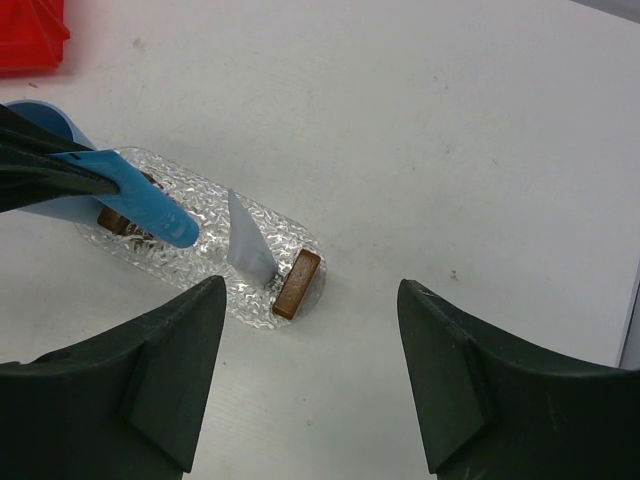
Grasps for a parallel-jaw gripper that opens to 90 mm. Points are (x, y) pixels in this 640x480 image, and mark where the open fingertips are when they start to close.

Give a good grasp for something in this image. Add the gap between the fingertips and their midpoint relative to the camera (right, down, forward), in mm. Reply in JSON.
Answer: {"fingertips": [[282, 324], [319, 252]], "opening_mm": 73, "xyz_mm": [-15, 44, 356]}

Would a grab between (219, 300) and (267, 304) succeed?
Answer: No

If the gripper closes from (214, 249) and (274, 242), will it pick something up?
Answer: Yes

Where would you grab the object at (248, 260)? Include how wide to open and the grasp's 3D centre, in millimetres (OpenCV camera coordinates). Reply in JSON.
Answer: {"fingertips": [[222, 236], [270, 237]], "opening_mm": 33, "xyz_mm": [-50, -1, 276]}

